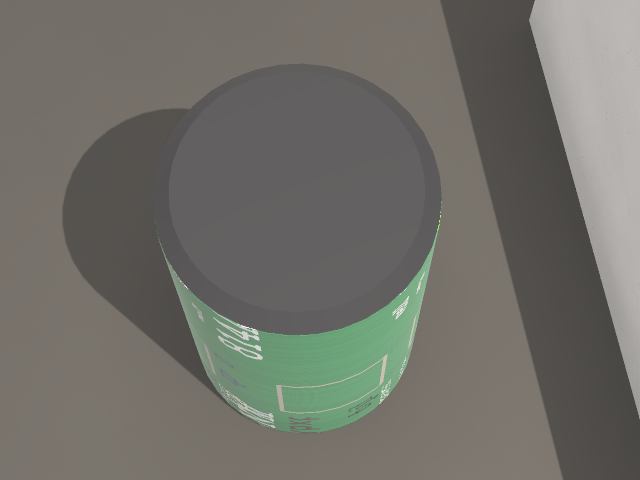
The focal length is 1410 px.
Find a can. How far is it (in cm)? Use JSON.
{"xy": [299, 241], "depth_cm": 31.5}
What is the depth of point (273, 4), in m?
0.471
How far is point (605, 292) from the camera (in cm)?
43.7
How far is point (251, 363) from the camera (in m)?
0.347
